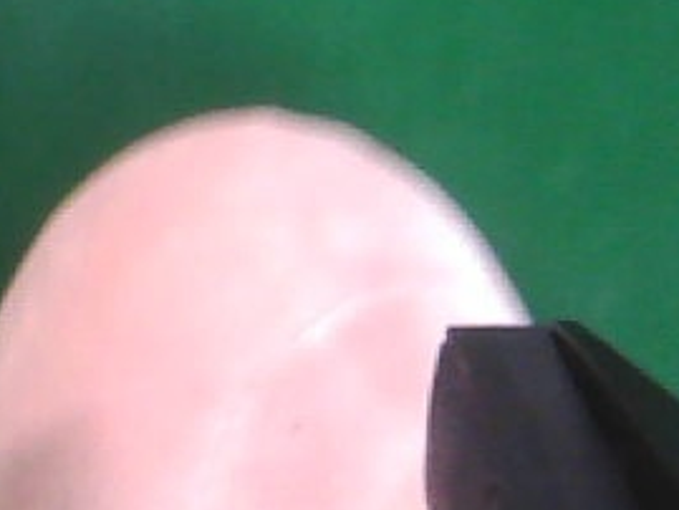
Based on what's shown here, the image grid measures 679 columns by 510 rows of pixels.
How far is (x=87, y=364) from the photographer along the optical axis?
0.20 meters

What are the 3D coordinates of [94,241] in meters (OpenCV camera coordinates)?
(-0.038, -0.002, 0.193)

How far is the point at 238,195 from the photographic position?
192 mm

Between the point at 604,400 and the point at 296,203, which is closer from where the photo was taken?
the point at 604,400

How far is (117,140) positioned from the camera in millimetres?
198

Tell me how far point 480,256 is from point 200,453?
5.3cm

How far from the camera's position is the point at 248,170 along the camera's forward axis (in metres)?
0.20

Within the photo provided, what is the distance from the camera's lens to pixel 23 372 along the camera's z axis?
0.20m

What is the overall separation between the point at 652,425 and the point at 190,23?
12.1 cm

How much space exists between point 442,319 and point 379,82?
0.04m

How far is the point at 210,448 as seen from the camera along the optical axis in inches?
7.25

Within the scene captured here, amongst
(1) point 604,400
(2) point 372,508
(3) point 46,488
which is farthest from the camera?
(3) point 46,488

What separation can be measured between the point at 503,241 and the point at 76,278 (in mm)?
66

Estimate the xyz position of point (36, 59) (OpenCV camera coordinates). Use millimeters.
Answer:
(-49, -31, 198)

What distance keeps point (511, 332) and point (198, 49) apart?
9.8 centimetres

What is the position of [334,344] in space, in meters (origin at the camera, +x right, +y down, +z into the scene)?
(-0.001, 0.013, 0.186)

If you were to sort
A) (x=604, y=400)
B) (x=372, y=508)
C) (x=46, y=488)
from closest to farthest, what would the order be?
(x=604, y=400), (x=372, y=508), (x=46, y=488)

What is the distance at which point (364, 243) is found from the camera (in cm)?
19.3

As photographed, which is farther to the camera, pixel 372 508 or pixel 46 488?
pixel 46 488

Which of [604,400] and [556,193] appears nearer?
[604,400]

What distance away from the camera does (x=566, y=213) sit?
0.20 metres

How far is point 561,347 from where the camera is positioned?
0.11 meters

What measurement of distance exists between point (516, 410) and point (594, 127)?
0.339 feet
